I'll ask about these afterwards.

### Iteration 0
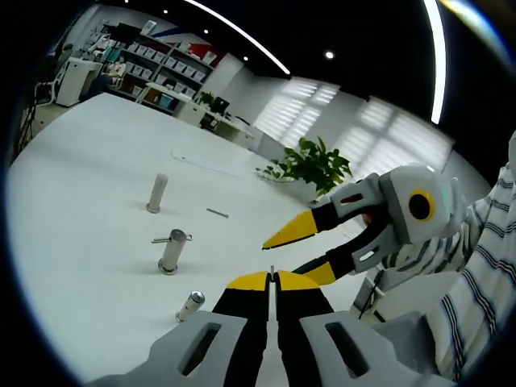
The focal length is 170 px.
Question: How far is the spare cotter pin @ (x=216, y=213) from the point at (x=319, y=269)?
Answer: ~28.0 centimetres


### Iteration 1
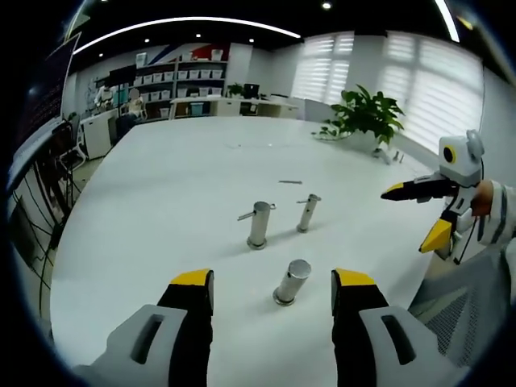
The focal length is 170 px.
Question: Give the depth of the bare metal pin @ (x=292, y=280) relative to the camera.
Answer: ~13.2 centimetres

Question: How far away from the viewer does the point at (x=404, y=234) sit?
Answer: ~28.4 centimetres

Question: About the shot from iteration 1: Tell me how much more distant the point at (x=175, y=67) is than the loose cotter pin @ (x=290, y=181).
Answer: ~279.2 centimetres

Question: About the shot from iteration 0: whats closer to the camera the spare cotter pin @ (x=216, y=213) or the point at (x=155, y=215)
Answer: the point at (x=155, y=215)

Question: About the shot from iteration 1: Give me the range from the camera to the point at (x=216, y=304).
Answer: ~14.9 centimetres

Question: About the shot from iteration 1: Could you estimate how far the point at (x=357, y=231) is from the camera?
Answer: ~27.8 centimetres

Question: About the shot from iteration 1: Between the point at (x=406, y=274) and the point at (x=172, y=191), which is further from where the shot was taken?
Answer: the point at (x=172, y=191)

